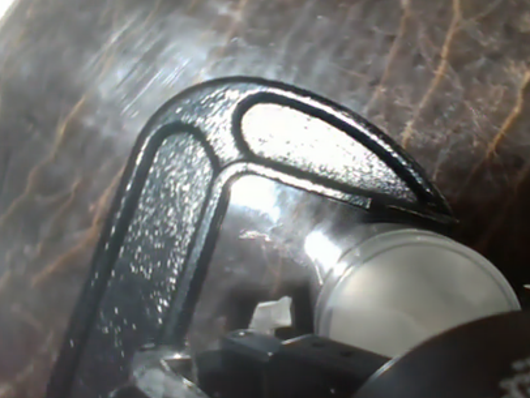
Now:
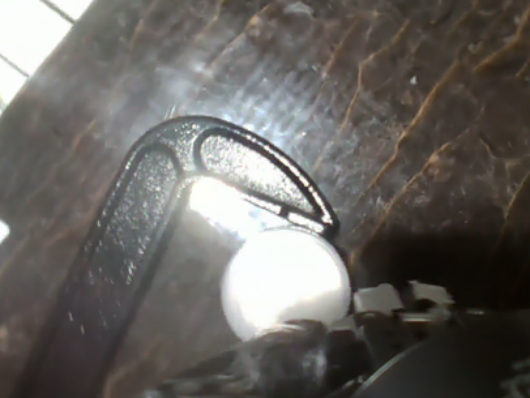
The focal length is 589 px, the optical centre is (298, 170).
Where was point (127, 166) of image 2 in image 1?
[138, 159]
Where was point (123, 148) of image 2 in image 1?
[128, 134]
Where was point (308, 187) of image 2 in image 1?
[407, 166]
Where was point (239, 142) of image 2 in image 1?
[297, 111]
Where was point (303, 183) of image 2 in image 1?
[399, 161]
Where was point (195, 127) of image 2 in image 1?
[230, 94]
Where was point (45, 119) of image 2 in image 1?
[12, 104]
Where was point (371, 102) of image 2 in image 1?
[476, 34]
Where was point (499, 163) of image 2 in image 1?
out of view
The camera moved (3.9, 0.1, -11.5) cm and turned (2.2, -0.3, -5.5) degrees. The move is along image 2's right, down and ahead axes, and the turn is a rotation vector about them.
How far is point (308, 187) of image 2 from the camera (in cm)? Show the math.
In image 1: (407, 166)
Lens distortion: small
Without the rotation = (407, 166) rotated by (-2.2, 0.3, 5.5) degrees = (409, 199)
Disparity in x = 409 - 308 = 101 px
Pixels from centre = 409 - 298 = 111 px
Depth = (focal length * move right - pixels from centre * move ahead) / disparity = (589 * 3.9 - 111 * (-11.5)) / 101 = (2297.1 - (-1276.5)) / 101 = 3573.6 / 101 = 35.4 cm
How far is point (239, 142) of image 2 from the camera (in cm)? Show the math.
In image 1: (297, 111)
Lens distortion: small
Without the rotation = (297, 111) rotated by (-2.2, 0.3, 5.5) degrees = (305, 134)
Disparity in x = 305 - 239 = 66 px
Pixels from centre = 305 - 298 = 7 px
Depth = (focal length * move right - pixels from centre * move ahead) / disparity = (589 * 3.9 - 7 * (-11.5)) / 66 = (2297.1 - (-80.5)) / 66 = 2377.6 / 66 = 36.0 cm
